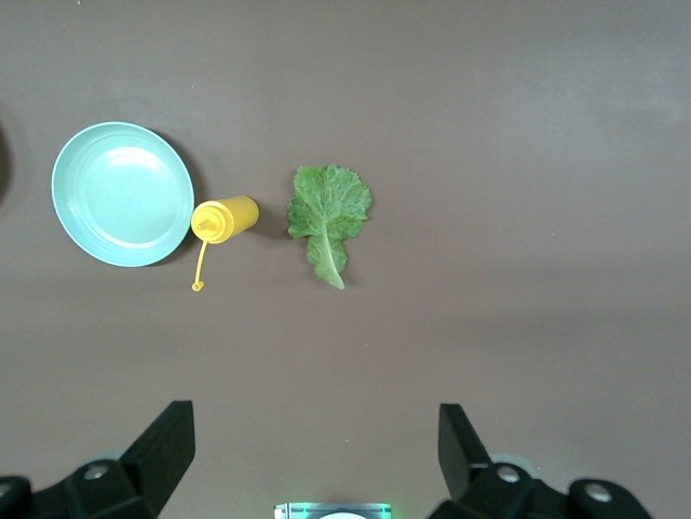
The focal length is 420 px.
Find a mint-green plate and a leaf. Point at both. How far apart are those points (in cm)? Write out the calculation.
Mint-green plate: at (123, 194), depth ≈ 59.2 cm
Leaf: at (329, 204), depth ≈ 57.6 cm
Gap across the image ≈ 29.5 cm
Depth gap = 59.2 − 57.6 = 1.6 cm
Distance = √(gap across the image² + depth gap²) = √(29.5² + 1.6²) = 29.5 cm
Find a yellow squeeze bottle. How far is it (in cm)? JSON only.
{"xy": [224, 218], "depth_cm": 45.4}
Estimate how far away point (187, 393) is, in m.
0.666
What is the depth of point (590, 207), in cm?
58.9
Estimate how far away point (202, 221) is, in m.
0.450
